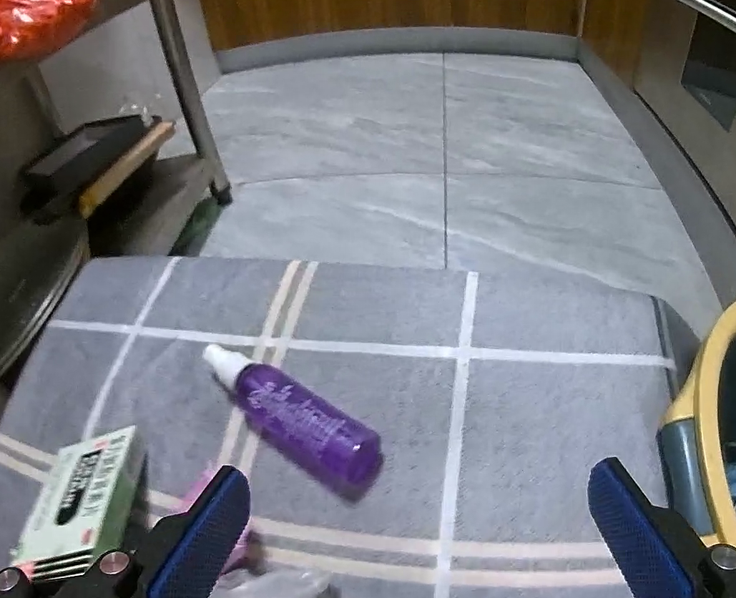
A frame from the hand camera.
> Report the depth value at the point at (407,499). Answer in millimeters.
Around 211mm.
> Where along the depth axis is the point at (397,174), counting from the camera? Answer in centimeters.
Estimated at 80.9cm.
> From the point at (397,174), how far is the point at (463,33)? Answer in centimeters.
Around 77.6cm.
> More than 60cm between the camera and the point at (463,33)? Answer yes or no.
Yes.
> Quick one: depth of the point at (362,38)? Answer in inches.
The point at (362,38) sits about 50.0in away.
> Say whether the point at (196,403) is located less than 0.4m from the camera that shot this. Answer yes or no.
Yes.
